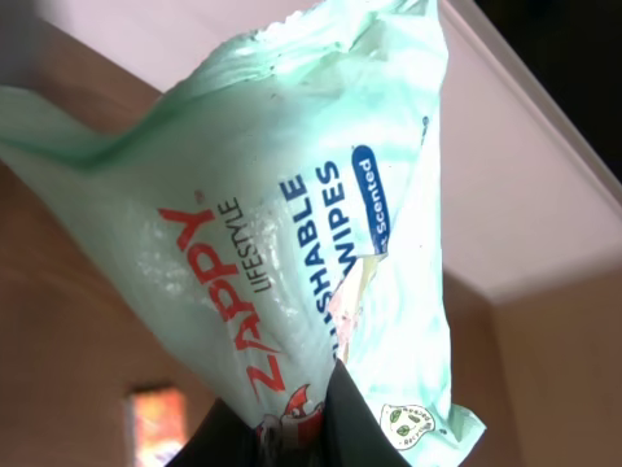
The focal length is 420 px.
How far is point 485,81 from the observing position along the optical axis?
589 millimetres

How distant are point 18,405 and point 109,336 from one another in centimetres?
10.1

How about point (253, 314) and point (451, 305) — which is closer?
point (253, 314)

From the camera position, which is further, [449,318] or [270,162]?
[449,318]

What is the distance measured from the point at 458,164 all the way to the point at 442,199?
9.1cm

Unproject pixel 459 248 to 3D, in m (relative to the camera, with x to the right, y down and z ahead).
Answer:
(0.320, 0.032, 0.938)

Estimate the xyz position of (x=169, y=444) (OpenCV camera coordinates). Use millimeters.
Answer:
(-152, 225, 438)

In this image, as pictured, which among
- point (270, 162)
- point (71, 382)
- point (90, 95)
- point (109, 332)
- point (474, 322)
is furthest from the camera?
point (474, 322)

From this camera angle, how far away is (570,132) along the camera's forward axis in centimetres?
66.7

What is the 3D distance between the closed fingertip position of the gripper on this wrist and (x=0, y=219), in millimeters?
438

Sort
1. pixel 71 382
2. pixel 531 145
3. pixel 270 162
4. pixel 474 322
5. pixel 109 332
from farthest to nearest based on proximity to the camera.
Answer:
pixel 474 322 → pixel 531 145 → pixel 109 332 → pixel 71 382 → pixel 270 162

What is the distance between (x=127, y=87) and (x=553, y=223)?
0.803 m

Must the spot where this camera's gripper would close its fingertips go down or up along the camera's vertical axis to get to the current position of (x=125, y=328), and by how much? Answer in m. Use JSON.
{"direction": "down", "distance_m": 0.072}

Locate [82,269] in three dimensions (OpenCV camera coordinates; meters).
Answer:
(-0.250, 0.039, 0.442)

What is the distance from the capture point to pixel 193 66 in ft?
1.898

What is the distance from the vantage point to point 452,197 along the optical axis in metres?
0.794

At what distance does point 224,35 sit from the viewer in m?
0.538

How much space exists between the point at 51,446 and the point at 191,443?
0.410 metres

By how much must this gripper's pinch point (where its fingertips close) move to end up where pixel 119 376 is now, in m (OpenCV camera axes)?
(-0.194, 0.117, 0.334)

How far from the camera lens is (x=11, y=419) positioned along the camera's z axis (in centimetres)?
35.2

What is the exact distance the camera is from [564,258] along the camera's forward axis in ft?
3.127

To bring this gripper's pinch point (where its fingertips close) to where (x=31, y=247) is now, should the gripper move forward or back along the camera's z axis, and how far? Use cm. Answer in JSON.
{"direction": "forward", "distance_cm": 32.0}

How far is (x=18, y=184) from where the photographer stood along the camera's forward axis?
1.403ft

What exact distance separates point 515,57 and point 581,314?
64.9 centimetres

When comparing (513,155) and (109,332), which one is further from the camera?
(513,155)

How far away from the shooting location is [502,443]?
89.4 cm

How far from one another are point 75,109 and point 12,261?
21.5cm
